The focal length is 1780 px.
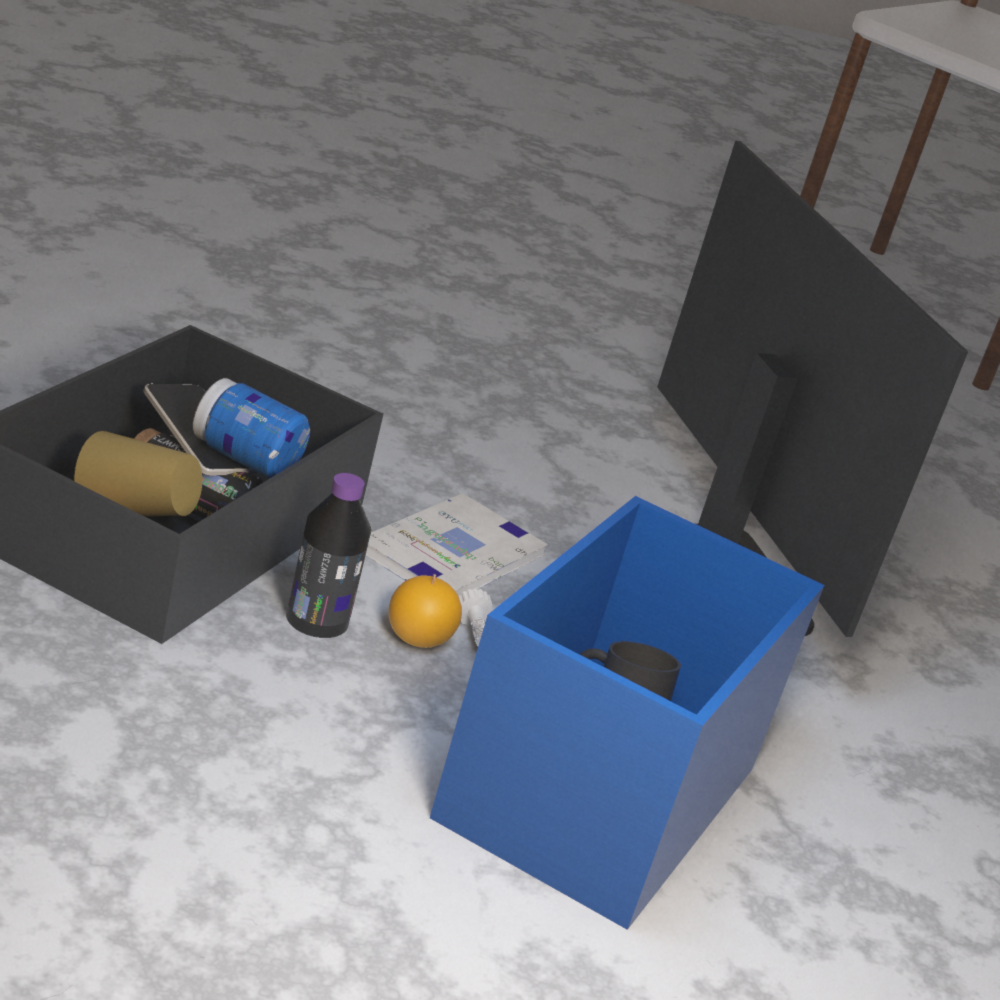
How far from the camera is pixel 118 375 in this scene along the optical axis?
1.928 metres

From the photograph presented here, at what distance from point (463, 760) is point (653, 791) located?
178 mm

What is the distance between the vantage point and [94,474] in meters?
1.802

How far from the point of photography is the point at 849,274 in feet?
5.991

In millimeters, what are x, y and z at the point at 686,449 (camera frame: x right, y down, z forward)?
(245, -66, 2346)

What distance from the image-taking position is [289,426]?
5.982ft

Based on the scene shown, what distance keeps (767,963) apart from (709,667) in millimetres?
315

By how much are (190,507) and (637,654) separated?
491 millimetres

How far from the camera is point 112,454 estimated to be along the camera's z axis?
1.805 m

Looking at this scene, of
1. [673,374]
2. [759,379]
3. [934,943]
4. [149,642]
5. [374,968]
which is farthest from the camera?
[673,374]

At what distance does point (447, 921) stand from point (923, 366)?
2.267ft

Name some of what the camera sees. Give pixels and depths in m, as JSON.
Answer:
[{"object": "bolt", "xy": [475, 610], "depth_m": 1.836}, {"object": "bottle", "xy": [330, 561], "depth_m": 1.729}]

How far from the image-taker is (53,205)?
253.7cm

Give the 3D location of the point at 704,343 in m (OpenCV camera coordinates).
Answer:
(0.242, -0.185, 2.110)

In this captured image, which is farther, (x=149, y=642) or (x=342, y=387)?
(x=342, y=387)

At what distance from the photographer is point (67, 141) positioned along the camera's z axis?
276.3 centimetres

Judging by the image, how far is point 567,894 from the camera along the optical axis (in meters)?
1.529

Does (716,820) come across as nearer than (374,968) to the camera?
No
